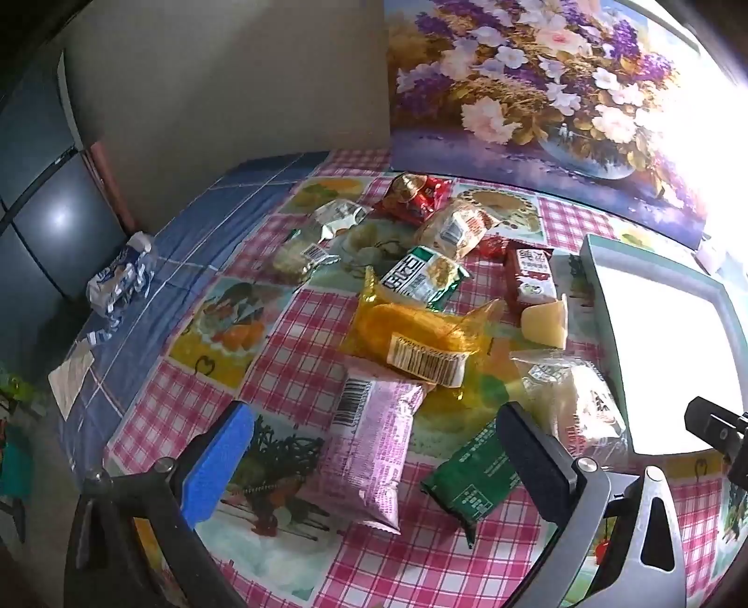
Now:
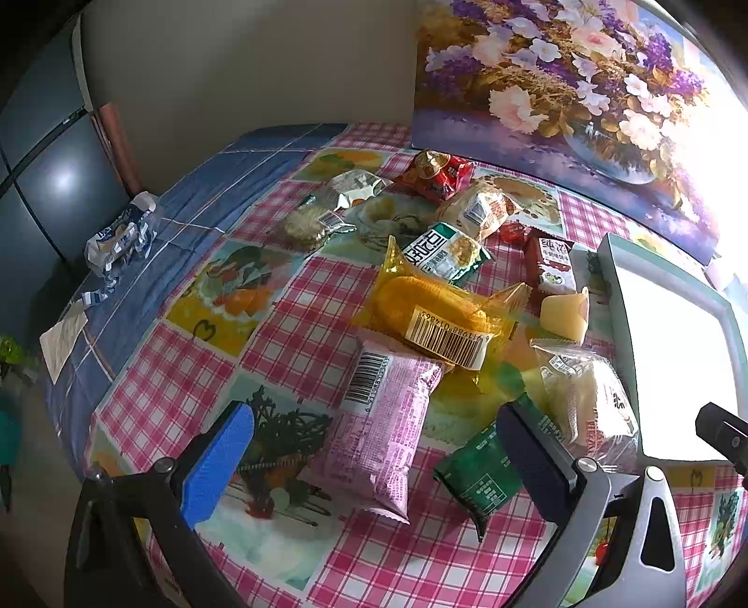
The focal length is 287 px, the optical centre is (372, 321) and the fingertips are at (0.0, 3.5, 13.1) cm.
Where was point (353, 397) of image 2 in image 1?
[340, 421]
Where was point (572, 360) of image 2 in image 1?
[552, 369]
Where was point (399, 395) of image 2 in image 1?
[381, 416]
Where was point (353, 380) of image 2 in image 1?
[340, 406]
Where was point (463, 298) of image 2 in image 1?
[438, 320]
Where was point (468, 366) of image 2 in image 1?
[448, 384]
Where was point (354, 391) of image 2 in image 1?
[341, 415]
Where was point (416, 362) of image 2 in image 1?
[397, 384]
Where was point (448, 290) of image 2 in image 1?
[423, 314]
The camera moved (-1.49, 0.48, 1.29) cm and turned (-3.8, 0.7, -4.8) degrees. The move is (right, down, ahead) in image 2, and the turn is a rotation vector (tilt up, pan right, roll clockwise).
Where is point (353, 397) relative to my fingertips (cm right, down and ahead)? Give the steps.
Same point in image 1: (340, 421)
Lens distortion: too large to triangulate
Estimated depth ≈ 15.0 cm
Right of the camera = (x - centre x) * depth / focal length = (353 - 372) * 15.0 / 287 = -1.0 cm
Down from the camera = (y - centre y) * depth / focal length = (397 - 321) * 15.0 / 287 = 4.0 cm
Offset = (right, down, depth) - fingertips = (-1.0, 4.0, 15.0) - (0.0, 3.5, 13.1) = (-1.0, 0.5, 1.9) cm
If I closed now, would that point be between the fingertips? no
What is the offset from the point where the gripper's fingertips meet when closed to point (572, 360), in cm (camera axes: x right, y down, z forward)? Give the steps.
Same point in image 1: (552, 369)
Lens distortion: too large to triangulate
Estimated depth ≈ 14.9 cm
Right of the camera ≈ 12.7 cm
Down from the camera ≈ 2.5 cm
Offset = (right, down, depth) - fingertips = (12.7, 2.5, 14.9) - (0.0, 3.5, 13.1) = (12.7, -1.0, 1.8) cm
If I closed now, would that point be between the fingertips? no
